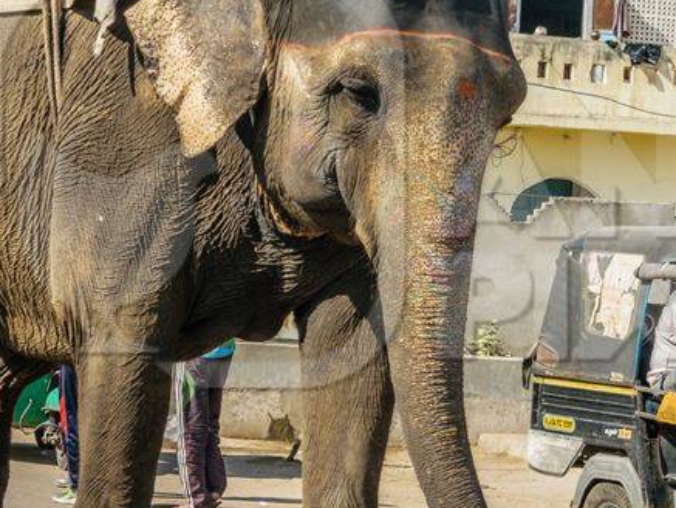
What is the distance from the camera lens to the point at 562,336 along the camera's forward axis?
1416 centimetres

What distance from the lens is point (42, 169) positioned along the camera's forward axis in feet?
26.5

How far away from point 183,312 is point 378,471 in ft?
3.38

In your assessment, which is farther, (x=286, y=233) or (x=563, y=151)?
(x=563, y=151)

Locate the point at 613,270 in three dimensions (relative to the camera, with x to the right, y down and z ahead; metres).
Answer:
(2.12, 0.13, 14.62)

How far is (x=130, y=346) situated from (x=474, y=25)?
5.87 ft

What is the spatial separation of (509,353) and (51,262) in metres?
16.4

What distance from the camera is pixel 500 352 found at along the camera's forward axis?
916 inches

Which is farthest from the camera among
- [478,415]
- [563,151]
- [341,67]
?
[563,151]

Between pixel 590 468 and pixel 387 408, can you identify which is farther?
pixel 590 468

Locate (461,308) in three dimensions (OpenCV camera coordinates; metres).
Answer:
(0.43, 0.19, 6.56)

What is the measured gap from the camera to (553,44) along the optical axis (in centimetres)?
3680

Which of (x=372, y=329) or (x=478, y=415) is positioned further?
(x=478, y=415)

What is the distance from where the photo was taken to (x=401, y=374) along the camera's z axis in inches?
257

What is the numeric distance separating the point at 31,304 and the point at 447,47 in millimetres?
2579

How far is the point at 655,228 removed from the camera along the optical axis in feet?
45.6

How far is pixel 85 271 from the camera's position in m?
7.42

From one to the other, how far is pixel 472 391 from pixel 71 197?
13.4m

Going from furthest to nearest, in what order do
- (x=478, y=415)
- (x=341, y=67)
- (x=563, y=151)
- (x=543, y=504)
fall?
(x=563, y=151)
(x=478, y=415)
(x=543, y=504)
(x=341, y=67)

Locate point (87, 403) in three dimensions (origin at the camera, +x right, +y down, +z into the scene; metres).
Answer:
(-0.96, 0.57, 7.44)

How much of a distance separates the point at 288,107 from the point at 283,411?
12.5 metres

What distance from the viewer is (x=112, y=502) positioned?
734 cm

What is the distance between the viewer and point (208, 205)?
7.32 m
